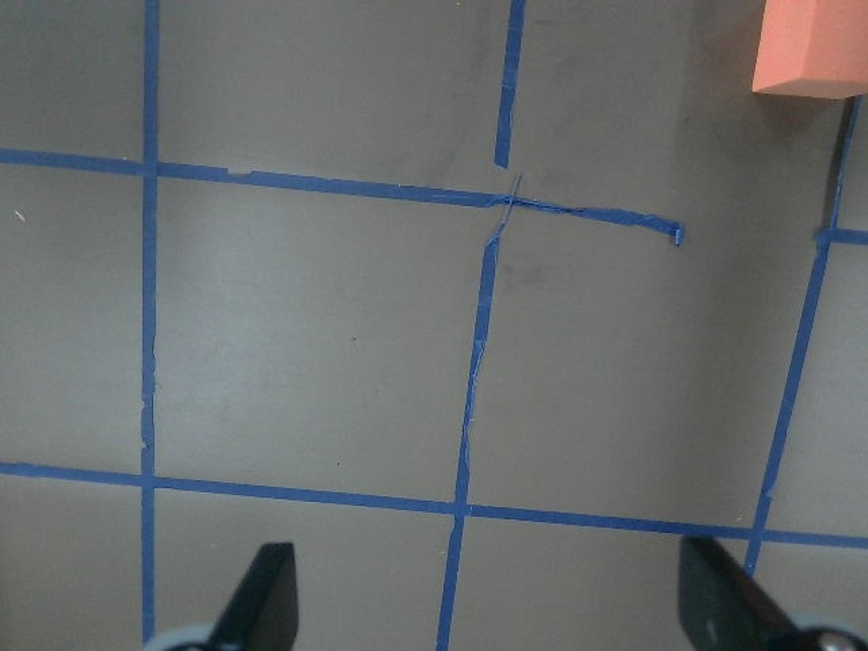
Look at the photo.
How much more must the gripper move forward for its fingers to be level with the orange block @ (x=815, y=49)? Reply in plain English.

Only counting the approach direction, the orange block @ (x=815, y=49) is forward of the fingertip plane by 9.3 inches.

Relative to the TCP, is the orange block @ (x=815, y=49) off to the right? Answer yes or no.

Yes.

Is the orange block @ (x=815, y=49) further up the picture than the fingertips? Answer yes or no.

Yes.

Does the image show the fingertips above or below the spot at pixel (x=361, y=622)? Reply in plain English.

In the image, the fingertips are above the spot at pixel (x=361, y=622).

